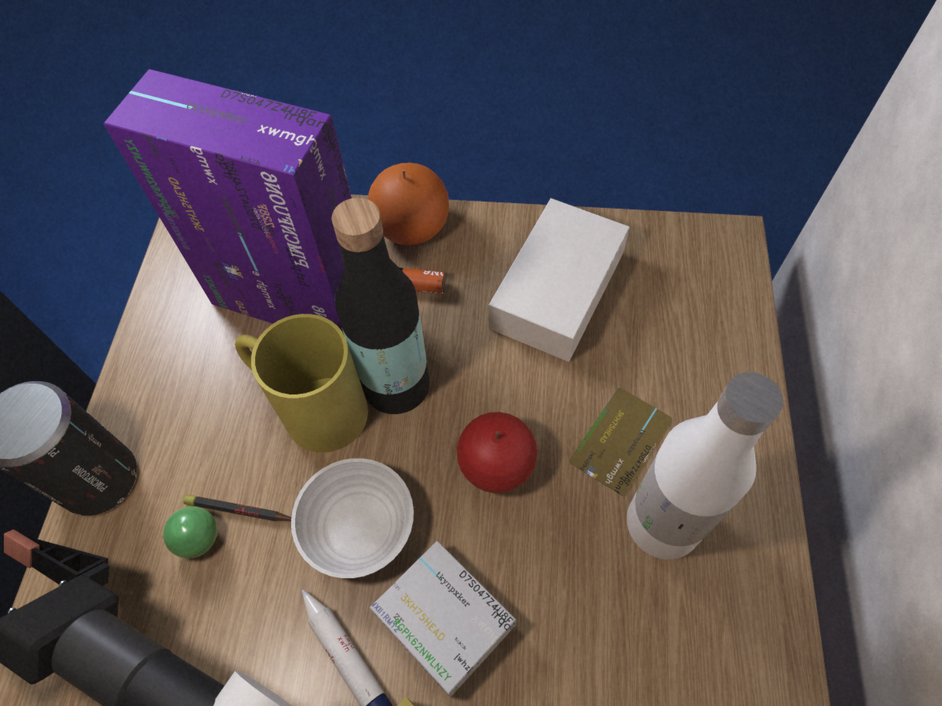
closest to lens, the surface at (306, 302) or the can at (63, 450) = can at (63, 450)
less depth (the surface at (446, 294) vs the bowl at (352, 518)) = bowl at (352, 518)
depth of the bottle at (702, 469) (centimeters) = 44.1
